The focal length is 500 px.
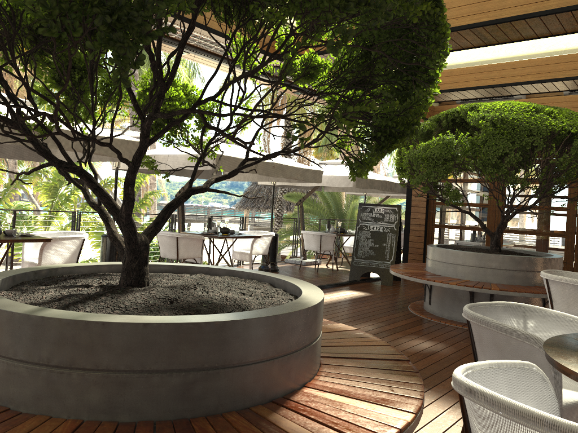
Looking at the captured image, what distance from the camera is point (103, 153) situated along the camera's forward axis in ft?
16.8

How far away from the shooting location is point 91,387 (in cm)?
164

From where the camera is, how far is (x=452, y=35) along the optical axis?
188 inches

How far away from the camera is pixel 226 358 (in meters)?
1.76

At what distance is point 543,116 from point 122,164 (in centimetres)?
574

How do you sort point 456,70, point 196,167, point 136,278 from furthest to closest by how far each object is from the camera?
point 456,70, point 196,167, point 136,278

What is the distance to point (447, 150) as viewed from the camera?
539 centimetres

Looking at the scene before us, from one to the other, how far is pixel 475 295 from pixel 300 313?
14.3 ft

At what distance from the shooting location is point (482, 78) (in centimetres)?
663

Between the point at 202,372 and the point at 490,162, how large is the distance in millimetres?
4309

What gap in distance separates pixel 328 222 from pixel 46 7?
9.65m

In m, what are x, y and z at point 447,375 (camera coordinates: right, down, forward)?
(1.25, 1.33, 3.95)

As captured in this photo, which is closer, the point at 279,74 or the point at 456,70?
the point at 279,74

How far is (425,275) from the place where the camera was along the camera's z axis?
6022 mm

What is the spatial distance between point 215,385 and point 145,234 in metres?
0.94

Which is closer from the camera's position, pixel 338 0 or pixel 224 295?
pixel 338 0

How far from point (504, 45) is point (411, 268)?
3.73 meters

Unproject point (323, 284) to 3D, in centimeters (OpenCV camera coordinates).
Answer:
(57, 128, 826)

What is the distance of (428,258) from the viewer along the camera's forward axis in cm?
653

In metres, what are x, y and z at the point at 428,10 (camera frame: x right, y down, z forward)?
(0.47, -0.66, 1.68)

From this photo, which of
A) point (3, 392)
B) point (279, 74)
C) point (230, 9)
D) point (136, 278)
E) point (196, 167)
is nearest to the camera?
point (3, 392)

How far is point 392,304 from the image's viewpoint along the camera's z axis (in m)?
6.86
